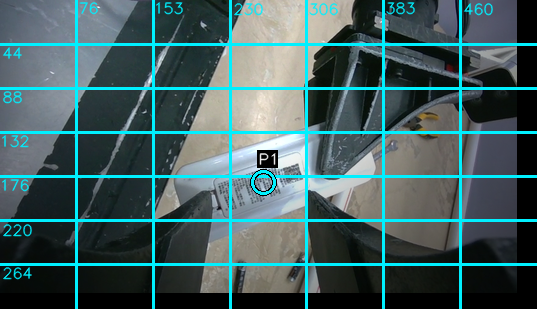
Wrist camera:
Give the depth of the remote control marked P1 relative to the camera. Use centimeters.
~16.1 cm.

